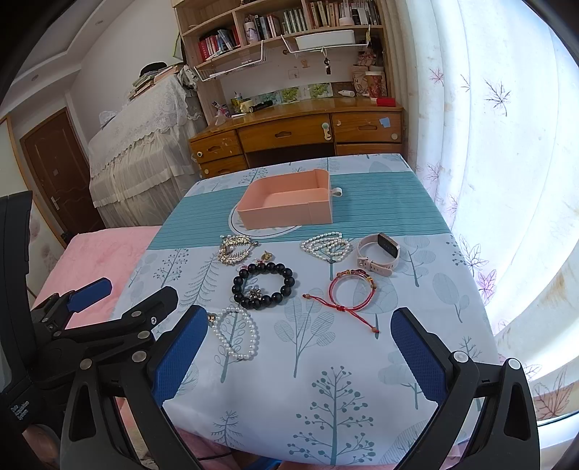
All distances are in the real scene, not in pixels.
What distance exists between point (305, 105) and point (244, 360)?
1.28 m

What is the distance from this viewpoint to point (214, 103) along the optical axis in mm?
1209

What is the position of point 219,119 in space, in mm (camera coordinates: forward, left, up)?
(1163, 503, 811)

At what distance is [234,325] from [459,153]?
62.0 centimetres

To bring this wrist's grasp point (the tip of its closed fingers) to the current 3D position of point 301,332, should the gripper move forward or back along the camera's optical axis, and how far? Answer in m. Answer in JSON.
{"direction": "forward", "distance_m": 0.130}

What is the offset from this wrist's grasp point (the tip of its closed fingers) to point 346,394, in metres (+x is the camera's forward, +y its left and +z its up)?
(0.065, -0.049, -0.119)

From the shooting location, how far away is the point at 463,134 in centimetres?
36.6

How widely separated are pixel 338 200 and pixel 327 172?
0.199 ft

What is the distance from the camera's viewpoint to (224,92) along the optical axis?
1.31 metres

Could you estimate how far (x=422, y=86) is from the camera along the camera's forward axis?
0.49 metres

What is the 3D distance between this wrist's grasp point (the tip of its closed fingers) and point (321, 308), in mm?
156

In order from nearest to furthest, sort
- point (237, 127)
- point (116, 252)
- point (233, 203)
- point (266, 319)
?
point (266, 319) → point (233, 203) → point (116, 252) → point (237, 127)

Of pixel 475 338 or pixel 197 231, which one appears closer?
pixel 475 338

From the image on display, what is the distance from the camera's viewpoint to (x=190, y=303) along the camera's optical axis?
1.061 feet

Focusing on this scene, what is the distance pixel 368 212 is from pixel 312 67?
135.3 cm

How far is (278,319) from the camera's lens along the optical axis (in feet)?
0.92

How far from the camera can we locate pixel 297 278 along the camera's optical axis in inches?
12.71

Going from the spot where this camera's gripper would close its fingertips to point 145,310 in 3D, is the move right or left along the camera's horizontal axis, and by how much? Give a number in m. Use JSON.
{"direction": "left", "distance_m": 0.097}

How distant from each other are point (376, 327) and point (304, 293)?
10.9 cm

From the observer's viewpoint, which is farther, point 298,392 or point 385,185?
point 385,185

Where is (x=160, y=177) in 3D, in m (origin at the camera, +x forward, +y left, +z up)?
(1.206, 0.914, 0.466)

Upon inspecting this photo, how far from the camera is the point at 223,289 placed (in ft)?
1.09

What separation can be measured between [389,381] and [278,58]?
67.81 inches

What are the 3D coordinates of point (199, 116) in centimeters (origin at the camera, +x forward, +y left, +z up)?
(121.0, 68.4, 90.0)

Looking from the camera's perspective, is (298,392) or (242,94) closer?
(298,392)

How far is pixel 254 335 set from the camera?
0.860ft

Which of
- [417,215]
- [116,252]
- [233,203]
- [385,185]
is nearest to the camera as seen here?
[417,215]
